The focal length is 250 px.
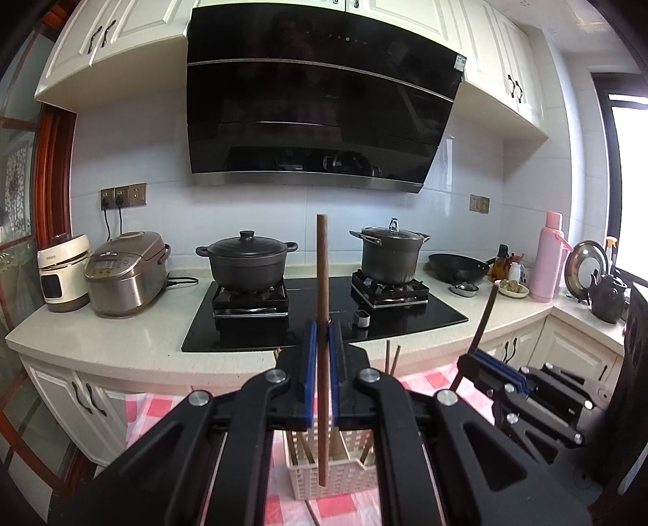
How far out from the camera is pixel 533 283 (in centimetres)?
82.3

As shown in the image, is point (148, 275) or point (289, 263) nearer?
point (148, 275)

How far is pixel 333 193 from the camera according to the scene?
1.00 meters

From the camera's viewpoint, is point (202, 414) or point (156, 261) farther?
point (156, 261)

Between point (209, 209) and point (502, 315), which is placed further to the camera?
point (209, 209)

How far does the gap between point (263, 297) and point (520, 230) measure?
1426 mm

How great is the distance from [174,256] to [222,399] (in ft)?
3.37

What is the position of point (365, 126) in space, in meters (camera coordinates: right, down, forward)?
(0.145, -0.474, 0.742)

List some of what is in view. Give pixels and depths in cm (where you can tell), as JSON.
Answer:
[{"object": "brown chopstick", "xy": [322, 259]}, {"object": "cream slotted basket", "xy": [344, 478], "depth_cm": 24.7}, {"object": "pink checked cloth", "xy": [158, 413]}, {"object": "counter", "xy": [122, 336], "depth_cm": 48.5}]

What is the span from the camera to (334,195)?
100.6 centimetres

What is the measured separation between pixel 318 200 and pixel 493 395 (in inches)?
37.71

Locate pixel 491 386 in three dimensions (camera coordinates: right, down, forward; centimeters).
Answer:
(10.7, 7.6, 11.8)

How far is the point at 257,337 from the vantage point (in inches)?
22.46

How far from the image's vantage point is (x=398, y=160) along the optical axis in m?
0.86

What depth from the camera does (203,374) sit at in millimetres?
431

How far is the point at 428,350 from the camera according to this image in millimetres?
552

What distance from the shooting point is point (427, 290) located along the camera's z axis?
0.77m

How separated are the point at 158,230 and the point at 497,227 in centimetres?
182.4
